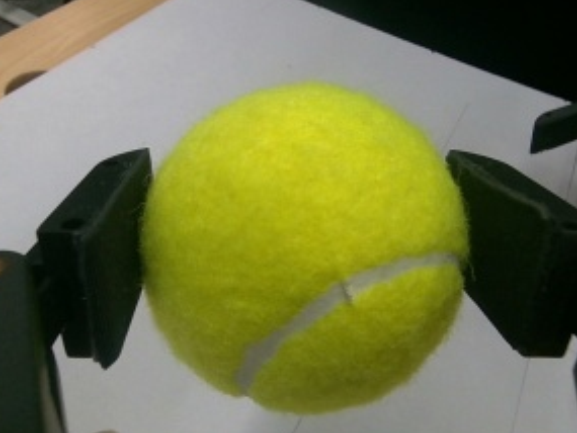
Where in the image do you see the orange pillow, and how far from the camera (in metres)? Not in the image
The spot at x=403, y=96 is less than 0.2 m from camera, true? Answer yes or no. No
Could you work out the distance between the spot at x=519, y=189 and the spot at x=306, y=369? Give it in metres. 0.053
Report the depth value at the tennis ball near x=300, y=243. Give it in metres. 0.058
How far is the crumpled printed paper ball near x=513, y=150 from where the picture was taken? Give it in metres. Not in the image
